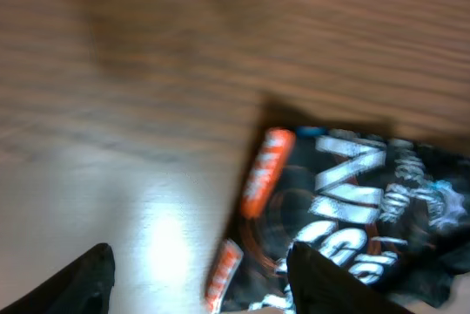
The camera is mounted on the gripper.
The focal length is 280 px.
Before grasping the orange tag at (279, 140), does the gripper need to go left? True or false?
False.
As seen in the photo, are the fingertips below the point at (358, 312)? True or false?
False.
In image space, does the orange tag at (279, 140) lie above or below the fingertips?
Above.
